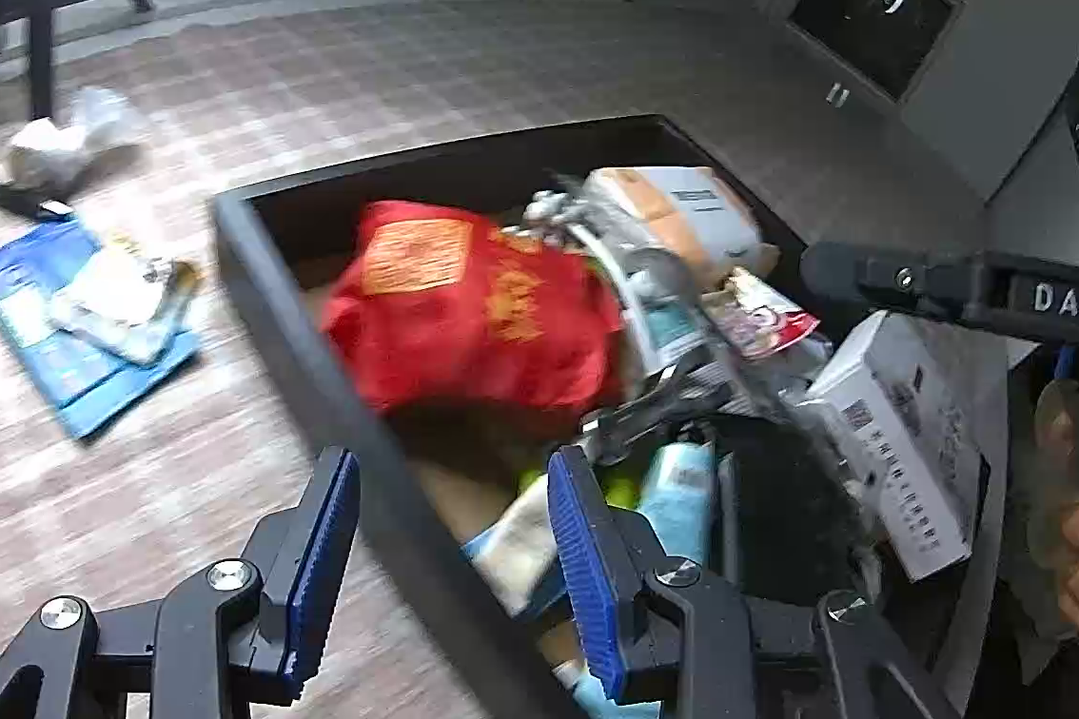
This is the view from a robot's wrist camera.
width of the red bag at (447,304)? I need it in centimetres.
10.9 cm
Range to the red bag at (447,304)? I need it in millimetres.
212 mm
